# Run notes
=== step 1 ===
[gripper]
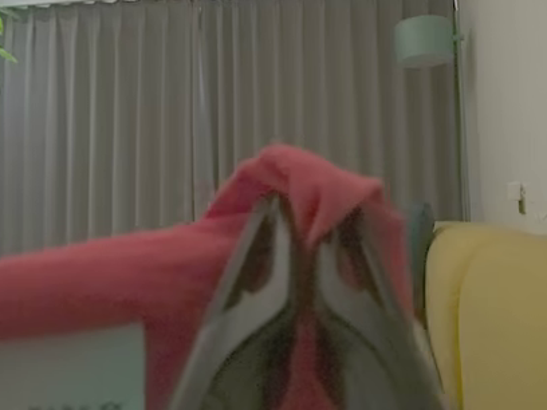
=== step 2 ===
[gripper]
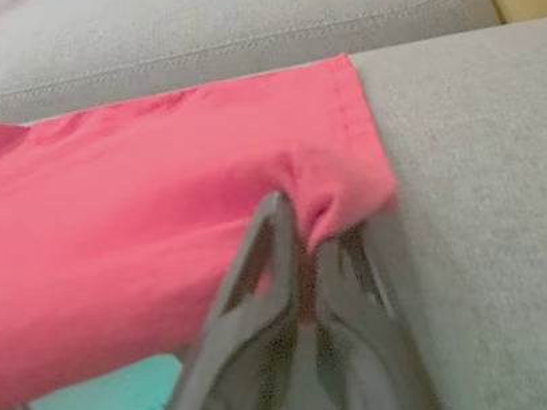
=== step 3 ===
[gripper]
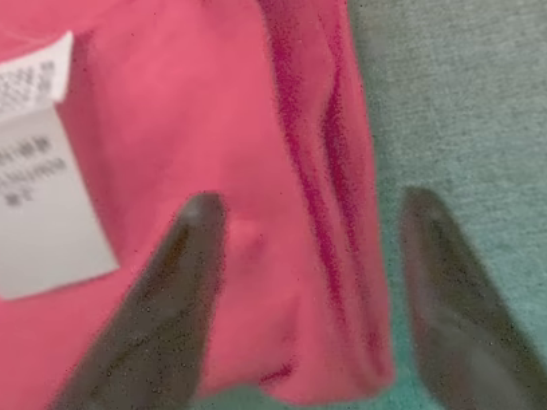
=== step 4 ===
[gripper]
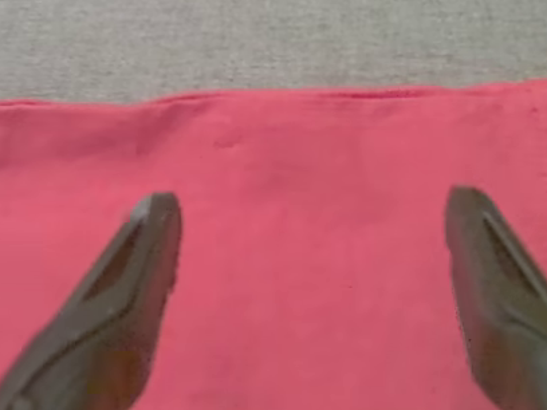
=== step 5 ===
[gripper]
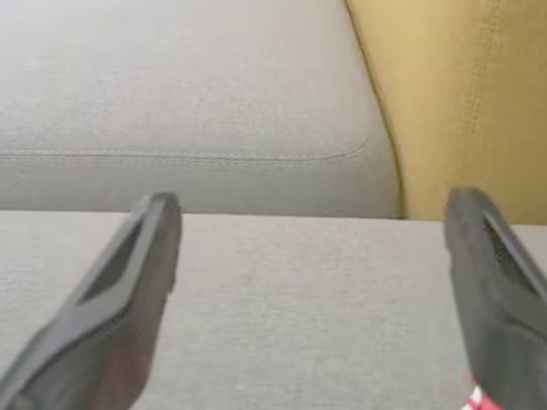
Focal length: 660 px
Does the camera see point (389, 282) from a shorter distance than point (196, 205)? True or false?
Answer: true
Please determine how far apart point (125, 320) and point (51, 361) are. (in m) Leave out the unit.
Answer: 0.01
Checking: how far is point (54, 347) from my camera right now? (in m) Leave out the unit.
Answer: 0.08
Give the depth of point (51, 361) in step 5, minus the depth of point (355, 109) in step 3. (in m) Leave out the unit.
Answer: -0.07
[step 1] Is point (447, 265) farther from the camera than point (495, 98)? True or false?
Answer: false
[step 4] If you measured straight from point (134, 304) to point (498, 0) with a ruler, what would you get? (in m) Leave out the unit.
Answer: 0.14
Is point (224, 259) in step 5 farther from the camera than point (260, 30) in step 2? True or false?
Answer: false
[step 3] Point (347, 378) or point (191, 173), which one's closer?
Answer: point (347, 378)
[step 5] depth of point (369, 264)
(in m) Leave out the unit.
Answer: 0.40
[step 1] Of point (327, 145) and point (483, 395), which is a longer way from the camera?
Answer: point (327, 145)
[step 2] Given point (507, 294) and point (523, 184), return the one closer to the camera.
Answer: point (507, 294)
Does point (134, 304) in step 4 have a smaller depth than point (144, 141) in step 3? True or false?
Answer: true
